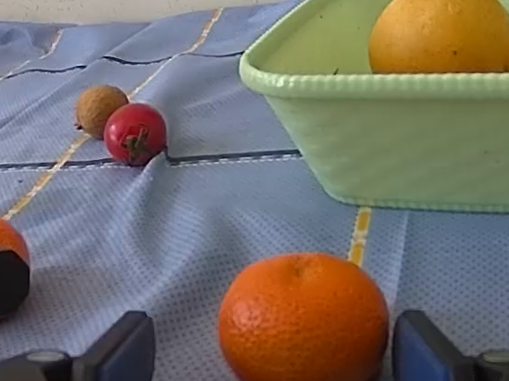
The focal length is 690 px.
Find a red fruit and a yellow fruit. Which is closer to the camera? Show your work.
Red fruit: pixel (134, 130), depth ≈ 29.4 cm
Yellow fruit: pixel (442, 26), depth ≈ 25.7 cm
Depths: 25.7 < 29.4
Closer to the camera: yellow fruit
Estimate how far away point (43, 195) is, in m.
0.294
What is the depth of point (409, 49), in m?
0.262
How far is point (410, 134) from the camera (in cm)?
20.6
